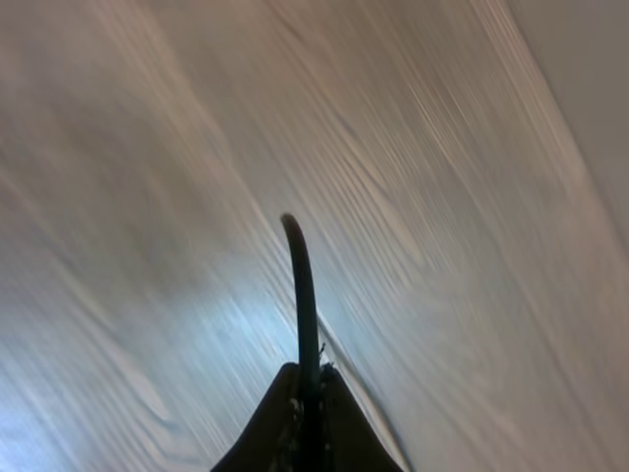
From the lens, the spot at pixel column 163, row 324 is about 370 millimeters away.
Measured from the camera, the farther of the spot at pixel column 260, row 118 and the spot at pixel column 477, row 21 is the spot at pixel column 477, row 21.
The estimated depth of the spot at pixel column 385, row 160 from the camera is 437 millimeters.
